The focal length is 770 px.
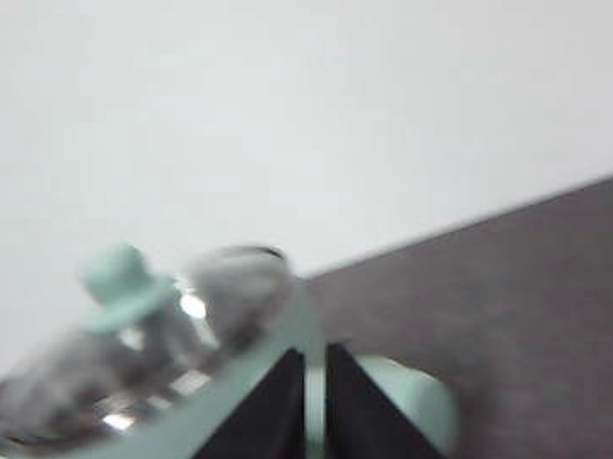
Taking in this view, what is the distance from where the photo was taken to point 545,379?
0.467 metres

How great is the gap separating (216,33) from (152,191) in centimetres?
19.2

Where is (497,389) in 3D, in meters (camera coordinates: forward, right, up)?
(0.479, 0.117, -0.098)

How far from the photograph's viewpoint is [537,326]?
527 millimetres

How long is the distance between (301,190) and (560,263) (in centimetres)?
29.2

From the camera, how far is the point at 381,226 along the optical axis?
2.600 ft

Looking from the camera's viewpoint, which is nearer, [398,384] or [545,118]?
[398,384]

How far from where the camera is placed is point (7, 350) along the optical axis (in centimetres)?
96.6

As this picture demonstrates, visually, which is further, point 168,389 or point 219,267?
point 219,267

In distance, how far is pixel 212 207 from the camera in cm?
82.7

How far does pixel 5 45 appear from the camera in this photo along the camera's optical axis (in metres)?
0.805

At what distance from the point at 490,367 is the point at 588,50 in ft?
1.063

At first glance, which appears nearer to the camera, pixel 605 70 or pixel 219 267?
pixel 219 267

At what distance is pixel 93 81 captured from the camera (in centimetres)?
79.8

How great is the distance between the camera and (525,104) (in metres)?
0.704

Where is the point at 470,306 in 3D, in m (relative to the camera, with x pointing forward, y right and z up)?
(0.598, 0.127, -0.059)

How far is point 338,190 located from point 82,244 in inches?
12.13

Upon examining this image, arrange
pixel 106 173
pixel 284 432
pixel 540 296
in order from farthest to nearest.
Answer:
pixel 106 173 → pixel 540 296 → pixel 284 432

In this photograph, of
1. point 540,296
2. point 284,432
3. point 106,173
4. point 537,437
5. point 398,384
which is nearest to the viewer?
point 284,432

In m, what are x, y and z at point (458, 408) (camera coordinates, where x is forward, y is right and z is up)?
(0.479, 0.093, -0.110)

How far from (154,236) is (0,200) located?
186 millimetres

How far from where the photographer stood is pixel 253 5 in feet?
2.388

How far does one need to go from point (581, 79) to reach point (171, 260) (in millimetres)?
467
